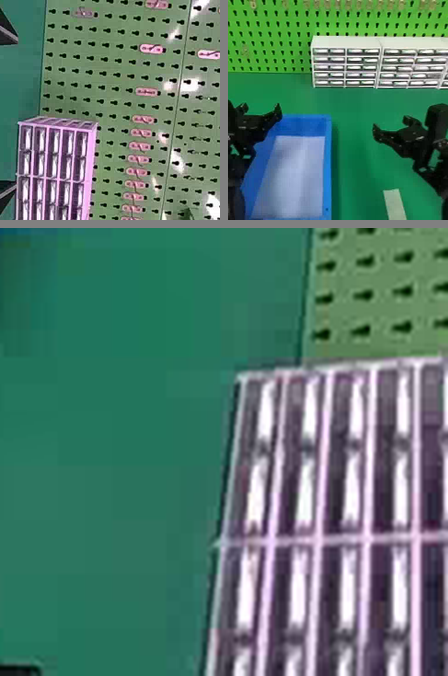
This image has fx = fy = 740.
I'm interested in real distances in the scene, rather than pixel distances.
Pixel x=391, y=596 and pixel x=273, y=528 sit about 12.0 centimetres from each other.
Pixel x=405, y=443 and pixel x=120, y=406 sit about 23.3 centimetres from each other.
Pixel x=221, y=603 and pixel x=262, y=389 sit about 19.2 centimetres from each other.
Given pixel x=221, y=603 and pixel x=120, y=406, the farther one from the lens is pixel x=221, y=603.
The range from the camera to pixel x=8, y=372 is 44.6 centimetres.
